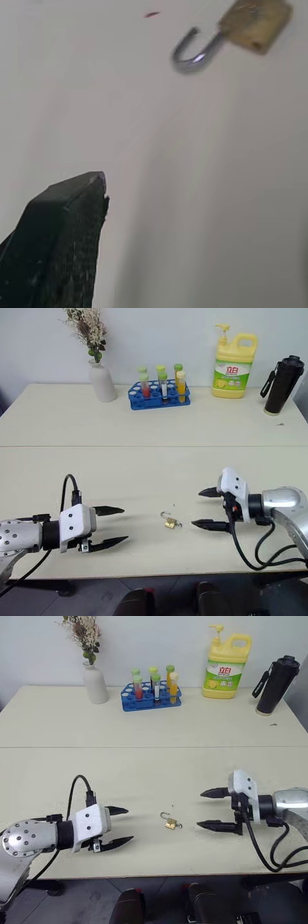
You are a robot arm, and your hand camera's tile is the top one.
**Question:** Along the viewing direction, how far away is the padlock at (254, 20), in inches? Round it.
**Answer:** 7 inches

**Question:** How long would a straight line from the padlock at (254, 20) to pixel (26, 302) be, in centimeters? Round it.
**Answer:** 15 centimeters

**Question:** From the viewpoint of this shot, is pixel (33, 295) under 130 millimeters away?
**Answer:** yep

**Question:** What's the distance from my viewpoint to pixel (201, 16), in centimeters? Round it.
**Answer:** 19 centimeters

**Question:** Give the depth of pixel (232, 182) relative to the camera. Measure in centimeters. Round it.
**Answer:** 15 centimeters

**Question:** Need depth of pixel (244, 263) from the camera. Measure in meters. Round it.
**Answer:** 0.14 meters

